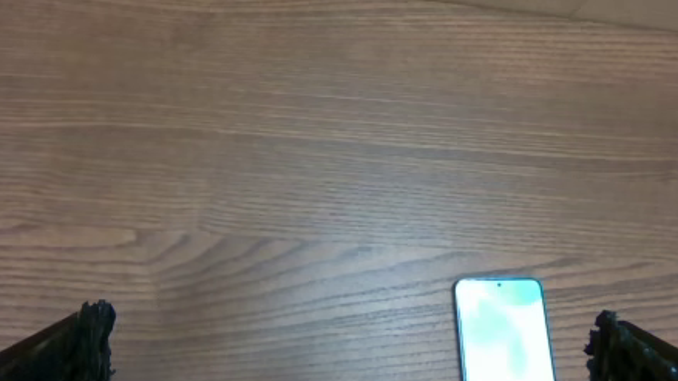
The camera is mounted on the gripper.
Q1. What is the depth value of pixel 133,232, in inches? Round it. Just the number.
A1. 16

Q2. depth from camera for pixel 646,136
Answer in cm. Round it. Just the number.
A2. 48

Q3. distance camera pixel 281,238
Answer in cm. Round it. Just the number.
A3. 42

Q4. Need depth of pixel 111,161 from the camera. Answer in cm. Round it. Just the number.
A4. 42

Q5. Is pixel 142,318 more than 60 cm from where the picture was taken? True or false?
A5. False.

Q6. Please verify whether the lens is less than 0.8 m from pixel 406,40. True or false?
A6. True.

